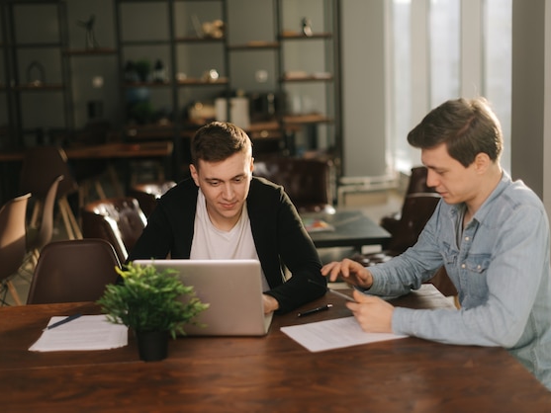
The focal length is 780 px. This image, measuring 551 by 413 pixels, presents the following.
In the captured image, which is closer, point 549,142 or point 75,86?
point 549,142

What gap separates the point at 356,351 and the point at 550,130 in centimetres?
230

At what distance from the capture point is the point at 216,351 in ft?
6.97

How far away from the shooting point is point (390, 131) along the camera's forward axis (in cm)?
1179

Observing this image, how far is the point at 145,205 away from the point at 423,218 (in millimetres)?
1736

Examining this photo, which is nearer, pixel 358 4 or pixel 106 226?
pixel 106 226

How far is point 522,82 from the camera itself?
13.7 ft

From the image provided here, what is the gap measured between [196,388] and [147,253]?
3.41 feet

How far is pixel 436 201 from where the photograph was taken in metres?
4.61

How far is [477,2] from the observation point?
7.46m

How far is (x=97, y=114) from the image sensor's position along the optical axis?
13.2 meters

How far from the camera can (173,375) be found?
1.96 metres

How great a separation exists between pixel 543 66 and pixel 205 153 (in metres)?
2.05

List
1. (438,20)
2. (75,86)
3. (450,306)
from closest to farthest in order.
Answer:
(450,306)
(438,20)
(75,86)

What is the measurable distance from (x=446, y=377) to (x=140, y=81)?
852cm

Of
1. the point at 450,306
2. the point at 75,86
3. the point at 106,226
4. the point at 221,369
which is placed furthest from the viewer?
the point at 75,86

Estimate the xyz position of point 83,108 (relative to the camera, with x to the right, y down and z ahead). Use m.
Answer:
(-3.47, -1.78, 14.09)

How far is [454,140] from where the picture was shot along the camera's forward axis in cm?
217

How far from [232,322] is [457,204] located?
808 mm

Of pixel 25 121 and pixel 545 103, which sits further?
pixel 25 121

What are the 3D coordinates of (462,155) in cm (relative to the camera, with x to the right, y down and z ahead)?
(53, -14, 218)

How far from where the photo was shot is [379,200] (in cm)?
1012

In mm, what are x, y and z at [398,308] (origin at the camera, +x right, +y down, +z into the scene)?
(343, 286, 2170)
